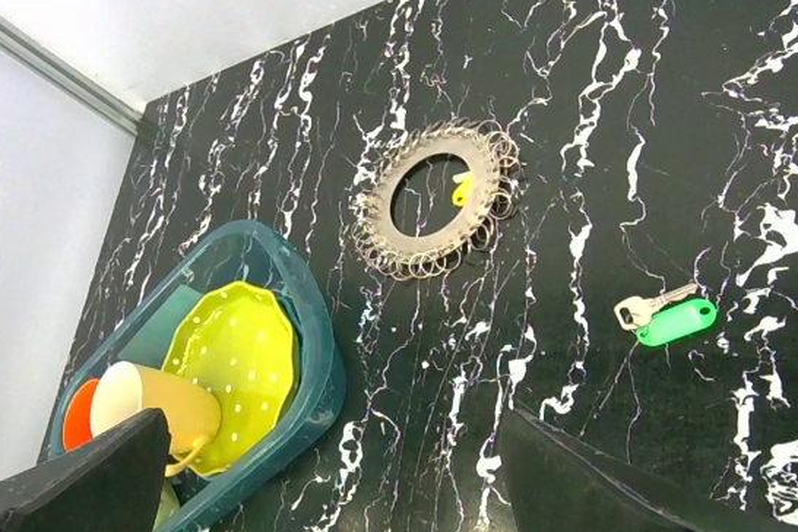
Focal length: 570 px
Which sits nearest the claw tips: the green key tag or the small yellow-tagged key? green key tag
